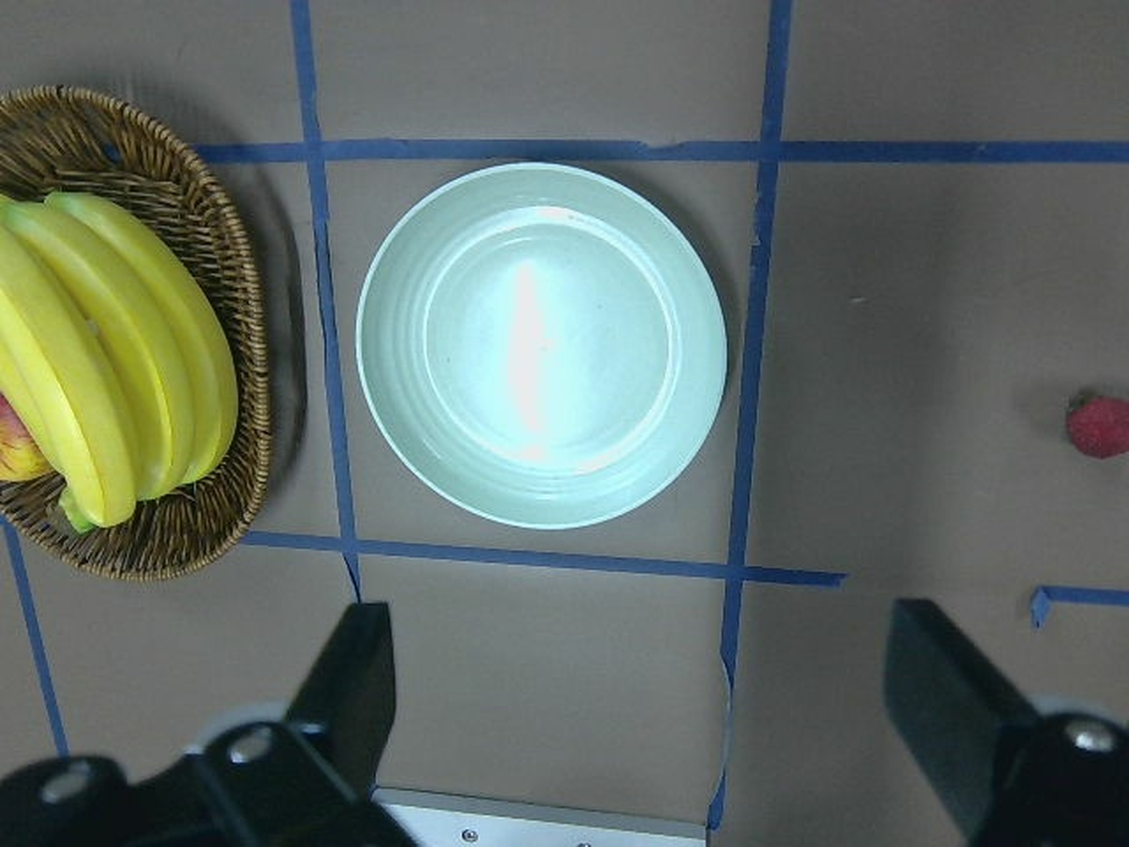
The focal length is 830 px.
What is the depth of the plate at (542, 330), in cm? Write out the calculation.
Real size ~ 19.6 cm
Edges: (407, 213), (673, 478)
Size in pixels = sqrt((673 - 407)**2 + (478 - 213)**2) = 375 px
Distance = focal length * real size / size in pixels = 830 * 19.6 / 375 = 43.4 cm
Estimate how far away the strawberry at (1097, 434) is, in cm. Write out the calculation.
Real size ~ 3.2 cm
Edges: (1097, 394), (1097, 457)
Size in pixels = 457 - 394 = 63 px
Distance = focal length * real size / size in pixels = 830 * 3.2 / 63 = 42.2 cm
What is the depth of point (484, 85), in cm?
41.7
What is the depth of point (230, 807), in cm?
8.9
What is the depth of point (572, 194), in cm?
41.1
